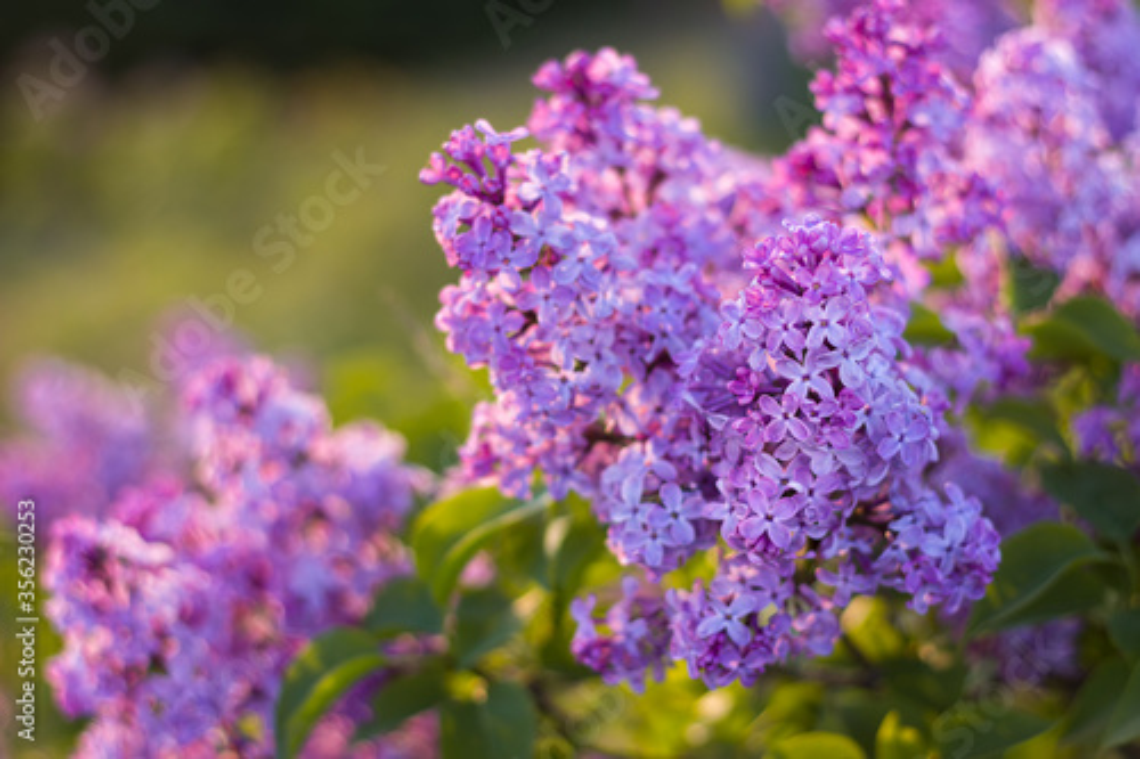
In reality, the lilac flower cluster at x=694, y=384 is 112 mm wide.
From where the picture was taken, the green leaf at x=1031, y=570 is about 547 mm away.
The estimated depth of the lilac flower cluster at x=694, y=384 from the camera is 514 mm.
